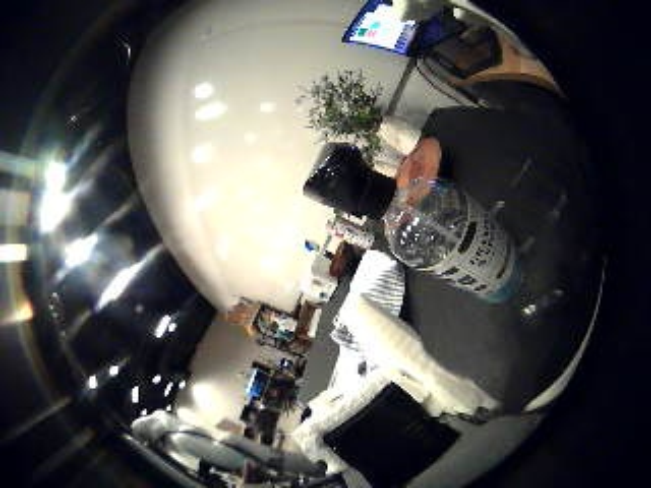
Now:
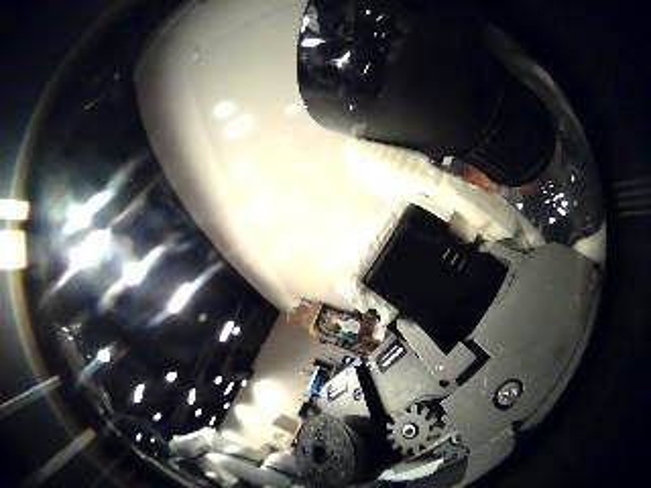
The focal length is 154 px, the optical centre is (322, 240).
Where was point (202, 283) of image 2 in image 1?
[140, 271]
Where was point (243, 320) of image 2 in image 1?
[178, 316]
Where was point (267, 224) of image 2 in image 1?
[216, 217]
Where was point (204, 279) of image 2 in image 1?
[142, 267]
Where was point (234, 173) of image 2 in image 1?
[196, 161]
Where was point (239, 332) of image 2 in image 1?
[174, 329]
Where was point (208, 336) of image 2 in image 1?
[144, 331]
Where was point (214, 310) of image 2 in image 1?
[150, 302]
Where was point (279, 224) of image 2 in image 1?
[229, 219]
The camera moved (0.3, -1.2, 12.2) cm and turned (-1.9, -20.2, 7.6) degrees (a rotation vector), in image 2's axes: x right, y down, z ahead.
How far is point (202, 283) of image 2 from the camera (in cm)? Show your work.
Match in image 1: (140, 271)
Lens distortion: too large to triangulate
Depth ~ 298.1 cm
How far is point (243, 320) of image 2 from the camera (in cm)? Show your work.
Match in image 1: (178, 316)
Lens distortion: too large to triangulate
Depth ~ 433.9 cm
